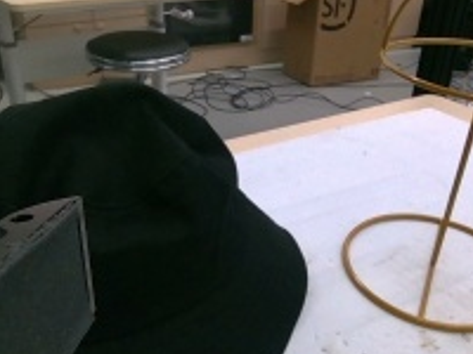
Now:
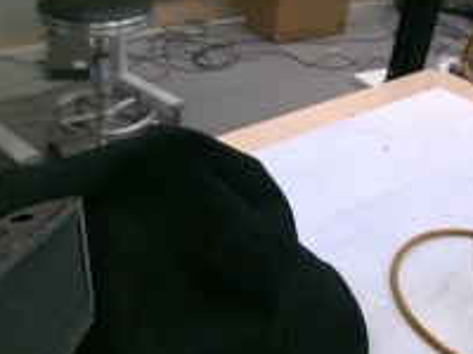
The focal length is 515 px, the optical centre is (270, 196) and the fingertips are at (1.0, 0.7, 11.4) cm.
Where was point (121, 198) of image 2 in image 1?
[82, 128]
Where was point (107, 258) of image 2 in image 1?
[72, 168]
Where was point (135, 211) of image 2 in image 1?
[97, 139]
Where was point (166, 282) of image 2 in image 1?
[116, 192]
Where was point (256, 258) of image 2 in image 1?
[185, 177]
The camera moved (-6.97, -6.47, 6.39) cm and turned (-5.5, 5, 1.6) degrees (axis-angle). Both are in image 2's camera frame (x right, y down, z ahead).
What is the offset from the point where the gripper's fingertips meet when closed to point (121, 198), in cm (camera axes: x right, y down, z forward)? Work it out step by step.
Same point in image 1: (82, 128)
Lens distortion: small
Corrected for the turn = (82, 128) rotated by (5.5, -5, -1.6) degrees = (23, 80)
Parallax in y = 80 − 198 = -118 px
Pixels from centre = 80 − 196 = -116 px
Depth = (focal length × move down − pixels from centre × move ahead) / parallax = (515 × (-6.47) − (-116) × 6.39) / (-118) = (-3332.05 − (-741.24)) / (-118) = -2590.81 / (-118) = 22.0 cm
Right of the camera = (x − centre x) × depth / focal length = (121 − 270) × 22.0 / 515 = -6.4 cm
Down from the camera = (y − centre y) × depth / focal length = (198 − 196) × 22.0 / 515 = 0.1 cm
From the fingertips = (right, down, depth) − fingertips = (-6.4, 0.1, 22.0) − (1.0, 0.7, 11.4) = (-7.4, -0.6, 10.6) cm
Between the fingers? no
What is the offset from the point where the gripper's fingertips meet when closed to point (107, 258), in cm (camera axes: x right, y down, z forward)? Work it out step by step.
Same point in image 1: (72, 168)
Lens distortion: small
Corrected for the turn = (72, 168) rotated by (5.5, -5, -1.6) degrees = (15, 122)
Parallax in y = 122 − 258 = -136 px
Pixels from centre = 122 − 196 = -74 px
Depth = (focal length × move down − pixels from centre × move ahead) / parallax = (515 × (-6.47) − (-74) × 6.39) / (-136) = (-3332.05 − (-472.86)) / (-136) = -2859.19 / (-136) = 21.0 cm
Right of the camera = (x − centre x) × depth / focal length = (107 − 270) × 21.0 / 515 = -6.6 cm
Down from the camera = (y − centre y) × depth / focal length = (258 − 196) × 21.0 / 515 = 2.5 cm
From the fingertips = (right, down, depth) − fingertips = (-6.6, 2.5, 21.0) − (1.0, 0.7, 11.4) = (-7.6, 1.8, 9.6) cm
Between the fingers? no
